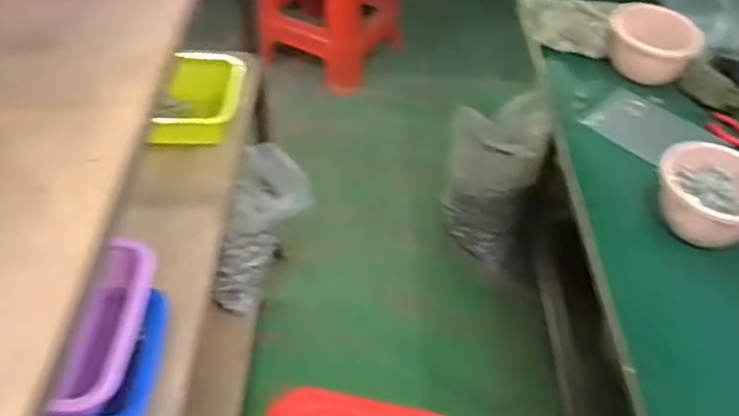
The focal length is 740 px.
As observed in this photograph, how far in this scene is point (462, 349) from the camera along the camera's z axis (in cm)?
163.1

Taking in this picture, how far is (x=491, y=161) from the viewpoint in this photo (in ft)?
5.53

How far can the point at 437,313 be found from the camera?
166.6cm

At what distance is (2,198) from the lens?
62.5cm

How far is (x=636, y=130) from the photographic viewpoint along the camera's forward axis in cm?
109.6

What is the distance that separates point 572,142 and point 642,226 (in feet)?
0.55

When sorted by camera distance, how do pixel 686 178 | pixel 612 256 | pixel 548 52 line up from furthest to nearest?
pixel 548 52, pixel 612 256, pixel 686 178

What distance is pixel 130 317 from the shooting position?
84.2cm

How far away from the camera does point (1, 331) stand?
1.799 ft

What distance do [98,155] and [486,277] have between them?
3.944 feet

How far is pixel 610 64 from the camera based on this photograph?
121.1 centimetres

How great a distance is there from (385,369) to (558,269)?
445 mm

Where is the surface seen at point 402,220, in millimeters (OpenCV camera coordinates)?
(82, 29, 1779)

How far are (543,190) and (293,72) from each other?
3.389 feet

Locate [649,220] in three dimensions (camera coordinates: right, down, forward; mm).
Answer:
(411, 18, 1052)

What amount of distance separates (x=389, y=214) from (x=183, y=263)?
804 millimetres

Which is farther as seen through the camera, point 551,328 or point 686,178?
point 551,328

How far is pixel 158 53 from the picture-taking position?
0.80m

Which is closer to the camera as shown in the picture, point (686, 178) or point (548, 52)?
point (686, 178)

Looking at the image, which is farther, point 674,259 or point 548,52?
point 548,52

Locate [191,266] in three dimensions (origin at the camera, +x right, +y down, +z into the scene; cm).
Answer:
(-25.1, 8.3, 107.3)

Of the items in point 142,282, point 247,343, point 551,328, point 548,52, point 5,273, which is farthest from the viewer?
point 551,328

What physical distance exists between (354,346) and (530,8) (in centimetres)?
82.3
